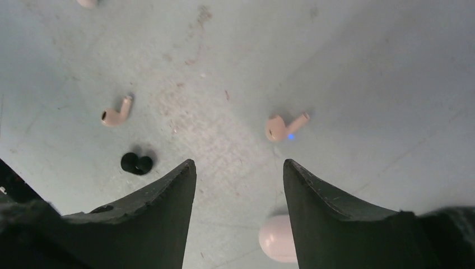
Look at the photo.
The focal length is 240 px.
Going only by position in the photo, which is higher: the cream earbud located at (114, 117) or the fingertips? The cream earbud located at (114, 117)
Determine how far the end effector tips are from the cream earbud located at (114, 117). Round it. 11 cm
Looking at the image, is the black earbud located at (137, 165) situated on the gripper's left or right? Left
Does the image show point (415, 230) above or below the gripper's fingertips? Below
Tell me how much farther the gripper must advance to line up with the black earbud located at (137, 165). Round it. 3 cm
